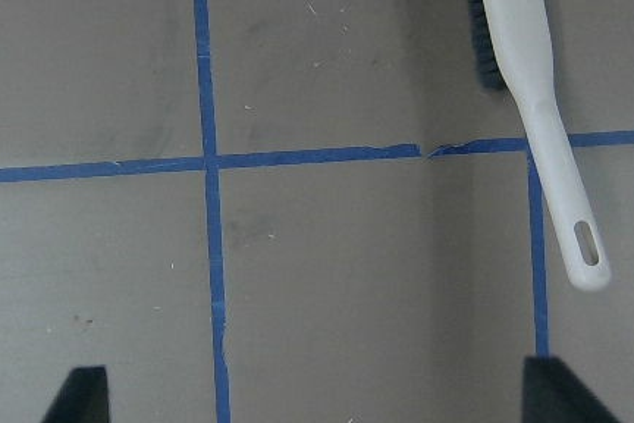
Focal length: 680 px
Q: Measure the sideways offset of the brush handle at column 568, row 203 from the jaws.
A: 7.0 in right or so.
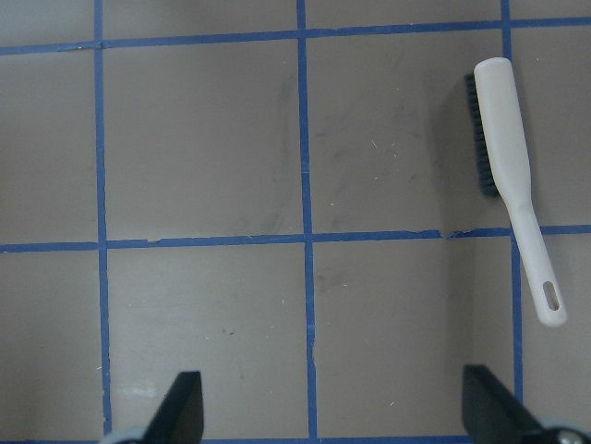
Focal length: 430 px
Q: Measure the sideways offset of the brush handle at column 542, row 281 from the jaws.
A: 8.7 in right or so.
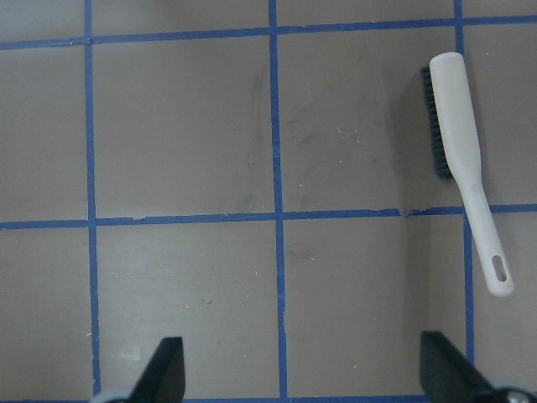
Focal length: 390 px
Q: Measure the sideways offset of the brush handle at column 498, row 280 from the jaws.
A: 8.8 in right or so.
